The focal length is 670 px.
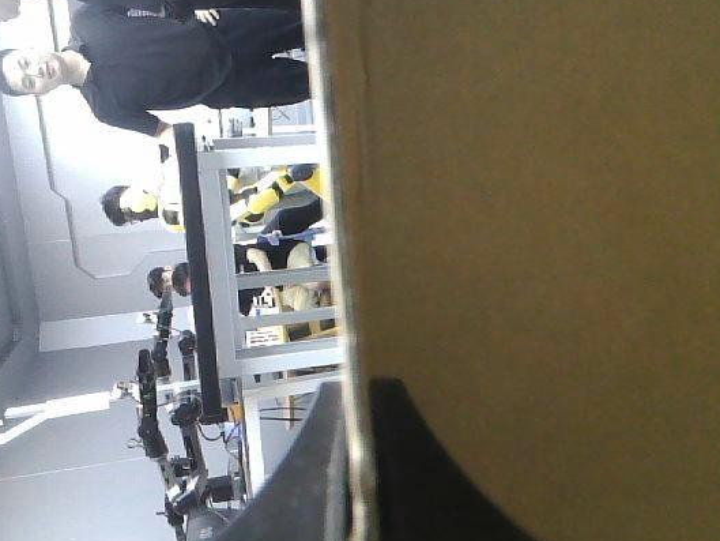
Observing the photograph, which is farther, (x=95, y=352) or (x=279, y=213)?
(x=95, y=352)

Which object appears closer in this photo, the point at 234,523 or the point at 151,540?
the point at 234,523

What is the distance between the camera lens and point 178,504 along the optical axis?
1838mm

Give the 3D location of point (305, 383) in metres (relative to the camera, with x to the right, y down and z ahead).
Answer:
(-0.148, 0.307, 1.833)

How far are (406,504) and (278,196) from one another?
346.5cm

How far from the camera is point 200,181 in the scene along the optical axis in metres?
1.619

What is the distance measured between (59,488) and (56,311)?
5.384 feet

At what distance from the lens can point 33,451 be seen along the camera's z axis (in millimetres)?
3946

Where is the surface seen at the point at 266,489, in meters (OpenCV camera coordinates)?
(-0.011, 0.027, 0.083)

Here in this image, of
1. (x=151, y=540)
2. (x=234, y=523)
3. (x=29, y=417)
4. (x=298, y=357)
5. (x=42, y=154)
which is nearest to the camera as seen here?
(x=234, y=523)

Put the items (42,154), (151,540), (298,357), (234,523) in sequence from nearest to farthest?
(234,523) < (298,357) < (151,540) < (42,154)

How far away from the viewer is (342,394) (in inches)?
4.28

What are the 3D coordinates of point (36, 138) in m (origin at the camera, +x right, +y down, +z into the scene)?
(-2.162, -0.884, 4.497)

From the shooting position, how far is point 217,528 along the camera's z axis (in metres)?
1.527

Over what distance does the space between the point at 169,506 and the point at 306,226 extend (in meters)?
2.220

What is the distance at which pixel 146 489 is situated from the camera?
3.675 meters

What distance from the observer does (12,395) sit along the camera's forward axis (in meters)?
4.434

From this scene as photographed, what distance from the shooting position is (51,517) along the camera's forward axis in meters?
3.495

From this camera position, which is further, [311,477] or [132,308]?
[132,308]

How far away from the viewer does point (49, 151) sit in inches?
178.78

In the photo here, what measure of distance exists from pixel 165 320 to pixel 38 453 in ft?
7.180

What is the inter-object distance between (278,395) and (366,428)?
1790 millimetres

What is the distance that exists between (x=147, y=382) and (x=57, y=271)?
340.3 centimetres
